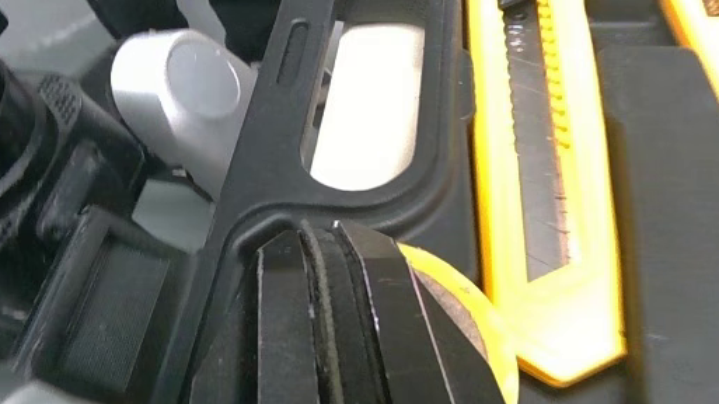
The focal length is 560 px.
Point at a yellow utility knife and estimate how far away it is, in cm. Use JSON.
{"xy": [540, 147], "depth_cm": 12.4}
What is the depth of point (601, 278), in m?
0.104
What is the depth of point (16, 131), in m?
0.258
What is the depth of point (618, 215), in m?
0.113
